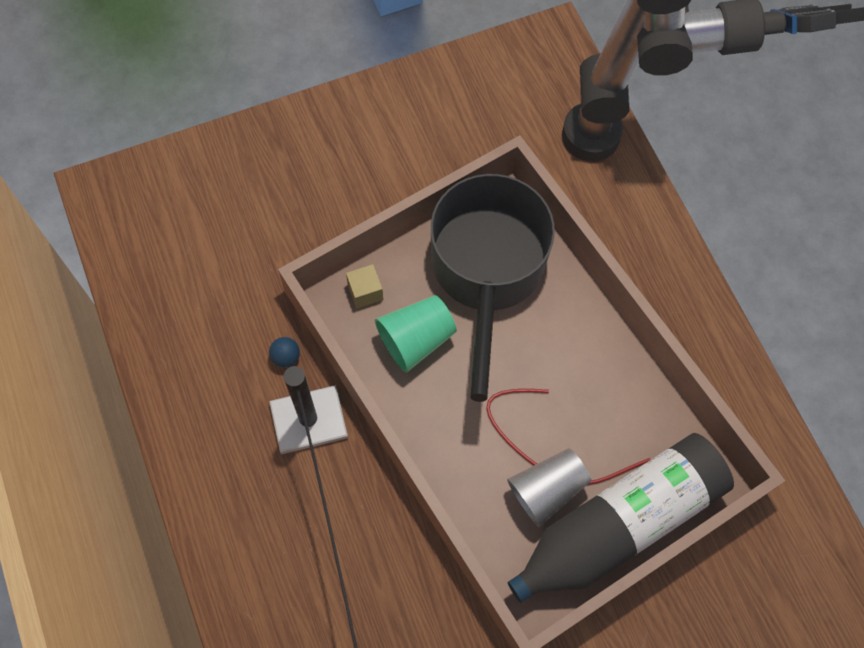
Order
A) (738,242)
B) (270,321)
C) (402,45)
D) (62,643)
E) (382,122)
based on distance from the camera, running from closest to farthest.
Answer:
(62,643), (270,321), (382,122), (738,242), (402,45)

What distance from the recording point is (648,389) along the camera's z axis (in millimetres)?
1462

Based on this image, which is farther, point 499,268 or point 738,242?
point 738,242

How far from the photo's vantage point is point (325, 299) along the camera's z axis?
59.23 inches

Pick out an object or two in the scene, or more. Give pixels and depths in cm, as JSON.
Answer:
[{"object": "bottle", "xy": [626, 518], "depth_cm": 130.7}, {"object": "cup", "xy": [549, 485], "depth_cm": 133.7}]

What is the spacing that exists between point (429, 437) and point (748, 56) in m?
1.765

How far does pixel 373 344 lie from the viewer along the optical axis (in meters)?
1.480

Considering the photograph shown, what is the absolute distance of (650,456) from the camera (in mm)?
1426

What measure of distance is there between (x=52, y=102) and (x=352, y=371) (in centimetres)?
165.1

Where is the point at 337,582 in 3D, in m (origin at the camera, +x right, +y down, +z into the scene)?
(-0.121, 0.333, 1.362)

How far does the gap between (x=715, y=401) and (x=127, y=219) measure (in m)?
0.872

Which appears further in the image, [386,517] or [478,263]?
[478,263]

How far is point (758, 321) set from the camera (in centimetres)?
246.8

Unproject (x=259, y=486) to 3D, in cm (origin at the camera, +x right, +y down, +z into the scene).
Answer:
(-23.0, 21.6, 140.7)

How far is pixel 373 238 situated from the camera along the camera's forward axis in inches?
59.05

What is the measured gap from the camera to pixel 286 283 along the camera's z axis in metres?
1.438

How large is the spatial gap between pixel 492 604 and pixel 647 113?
1709 mm

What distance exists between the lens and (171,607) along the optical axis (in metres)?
1.635
